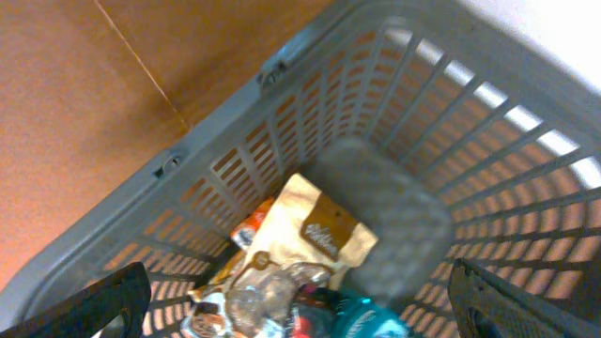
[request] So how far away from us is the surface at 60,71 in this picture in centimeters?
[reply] 27.0
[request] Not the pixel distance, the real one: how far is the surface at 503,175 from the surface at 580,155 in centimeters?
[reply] 8.2
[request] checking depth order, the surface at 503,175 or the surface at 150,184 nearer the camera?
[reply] surface at 150,184
